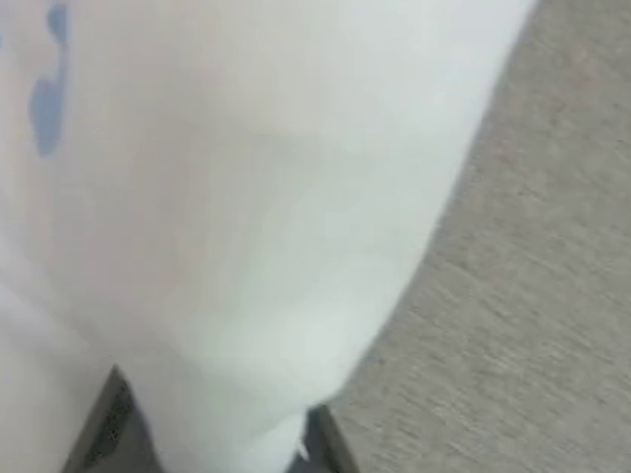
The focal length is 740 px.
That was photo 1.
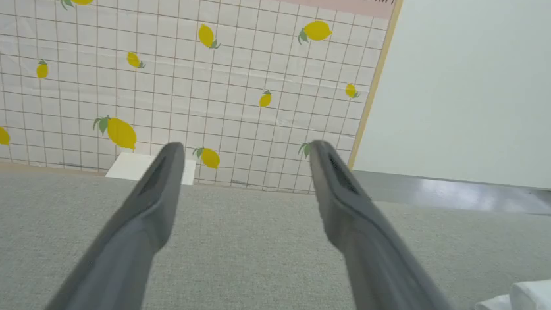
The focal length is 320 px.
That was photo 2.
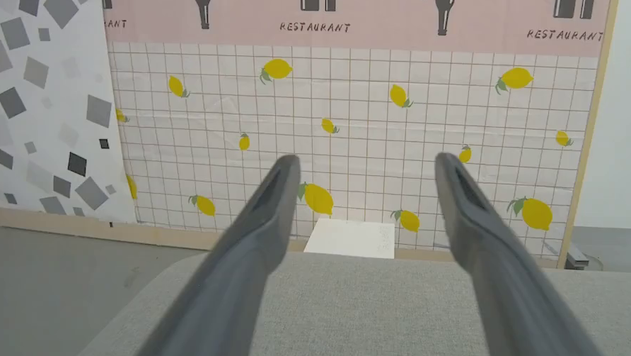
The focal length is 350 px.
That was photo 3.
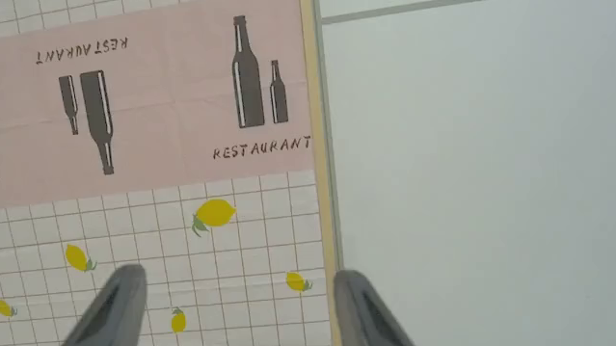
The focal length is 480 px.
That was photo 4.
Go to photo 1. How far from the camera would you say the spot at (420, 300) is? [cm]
15.4 cm

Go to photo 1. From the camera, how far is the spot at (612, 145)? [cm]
16.7 cm

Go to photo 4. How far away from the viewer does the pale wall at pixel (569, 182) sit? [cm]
104.9 cm

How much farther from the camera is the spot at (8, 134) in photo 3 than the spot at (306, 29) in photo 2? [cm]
30.5 cm

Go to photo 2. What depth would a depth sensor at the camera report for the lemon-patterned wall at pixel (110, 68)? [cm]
79.2 cm

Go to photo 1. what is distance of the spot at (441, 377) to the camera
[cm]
15.4 cm

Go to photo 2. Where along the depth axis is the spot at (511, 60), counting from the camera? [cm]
118.5 cm

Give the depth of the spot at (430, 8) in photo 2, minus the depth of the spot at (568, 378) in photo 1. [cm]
89.2 cm

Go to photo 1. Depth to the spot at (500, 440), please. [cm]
15.6 cm

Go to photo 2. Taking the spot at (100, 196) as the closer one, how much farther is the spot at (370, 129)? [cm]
85.6 cm

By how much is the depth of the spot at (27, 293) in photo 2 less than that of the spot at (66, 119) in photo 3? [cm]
84.9 cm

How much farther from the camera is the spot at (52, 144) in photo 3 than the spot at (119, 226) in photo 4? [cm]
28.1 cm

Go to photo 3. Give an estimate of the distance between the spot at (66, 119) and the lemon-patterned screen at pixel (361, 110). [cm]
87.7 cm

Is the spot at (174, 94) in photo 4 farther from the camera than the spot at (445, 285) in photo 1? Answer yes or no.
Yes

